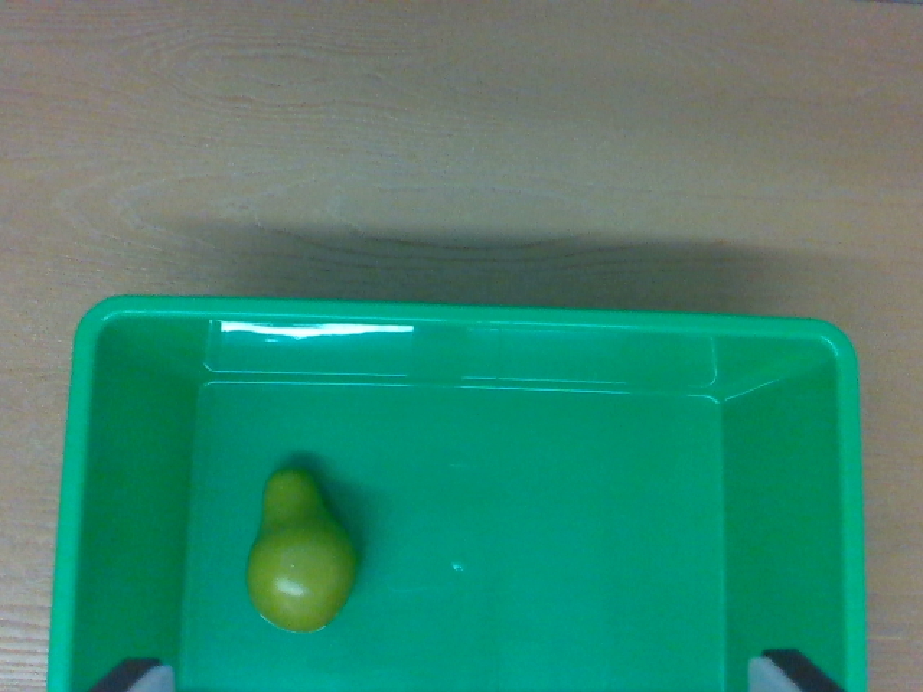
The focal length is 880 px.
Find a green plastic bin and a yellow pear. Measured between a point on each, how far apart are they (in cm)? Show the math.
Green plastic bin: pixel (587, 500), depth ≈ 57.3 cm
Yellow pear: pixel (303, 555), depth ≈ 50.2 cm
Offset across the image ≈ 17.2 cm
Depth offset = 57.3 − 50.2 = 7.1 cm
Total distance = √(offset across the image² + depth offset²) = √(17.2² + 7.1²) = 18.6 cm
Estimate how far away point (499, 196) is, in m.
0.594
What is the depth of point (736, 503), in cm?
56.1
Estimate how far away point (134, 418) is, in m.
0.488
